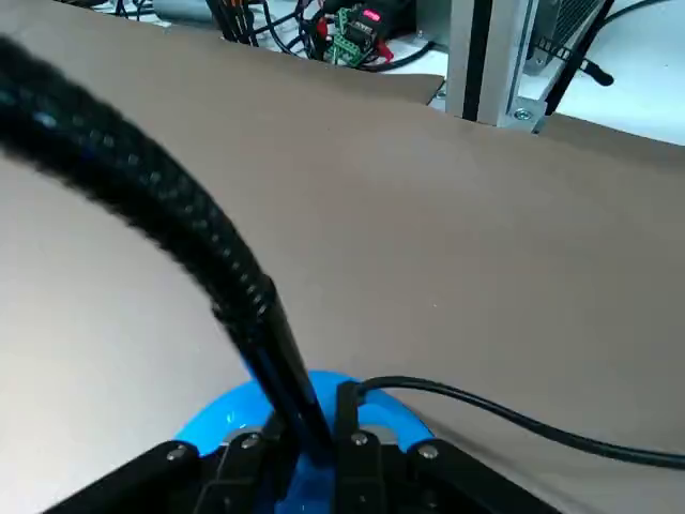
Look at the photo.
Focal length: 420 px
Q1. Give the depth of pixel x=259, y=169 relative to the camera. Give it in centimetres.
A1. 30.1

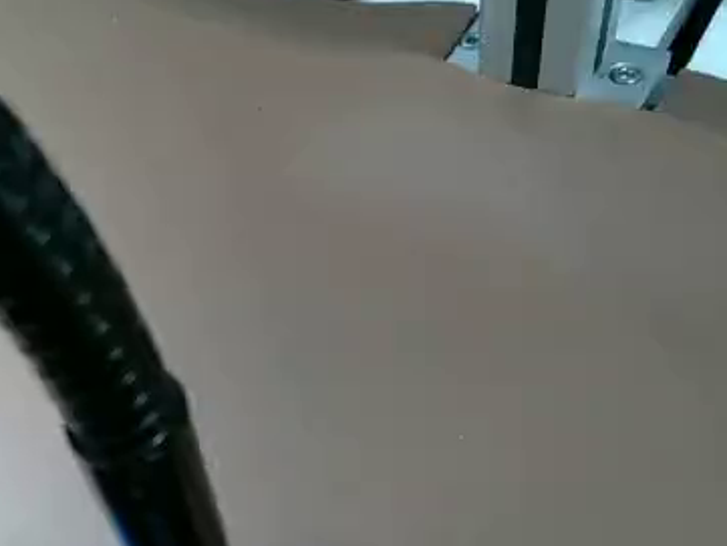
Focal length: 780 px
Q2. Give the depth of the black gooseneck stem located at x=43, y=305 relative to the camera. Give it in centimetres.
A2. 5.3

